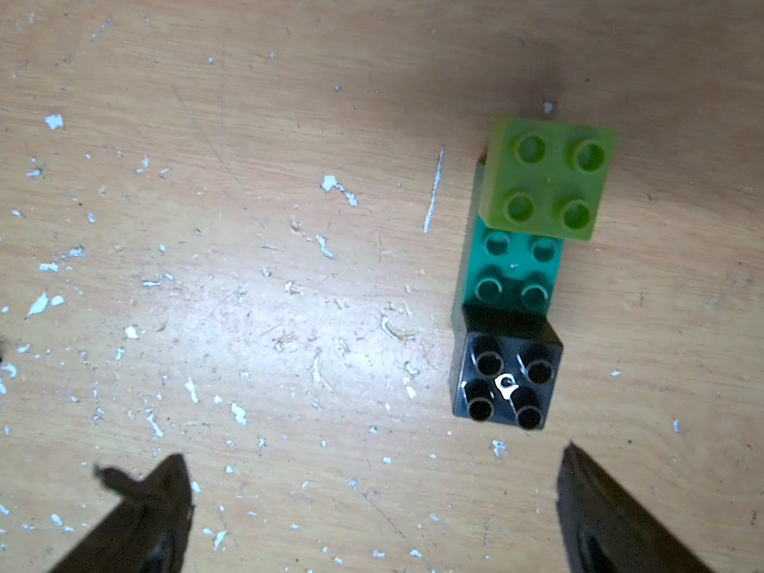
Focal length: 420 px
Hit the black brick located at x=506, y=376 sideways toward the nearest side edge of the frame. Which way is that, right or left? right
Picture a shutter sliding up over the image from the bottom. Which gets covered first: the teal brick located at x=515, y=268 or the lime brick located at x=547, y=177? the teal brick
Working up from the photo's lower edge, would the black brick located at x=506, y=376 be met later than the teal brick located at x=515, y=268? no
If objects were handed over in order from the top of the image to the bottom, which of the lime brick located at x=547, y=177 or the black brick located at x=506, y=376 would be handed over last? the black brick
